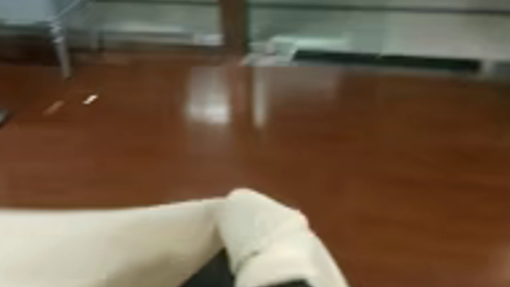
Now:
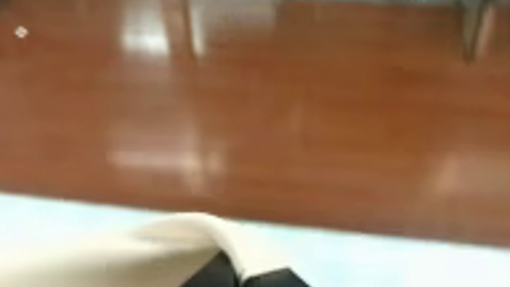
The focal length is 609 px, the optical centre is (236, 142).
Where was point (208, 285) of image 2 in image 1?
on the gripper
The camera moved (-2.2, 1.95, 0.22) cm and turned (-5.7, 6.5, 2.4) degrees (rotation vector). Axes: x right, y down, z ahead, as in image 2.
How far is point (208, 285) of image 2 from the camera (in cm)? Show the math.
Match in image 1: it moves with the camera, so can't triangulate
Depth ≈ 16.0 cm
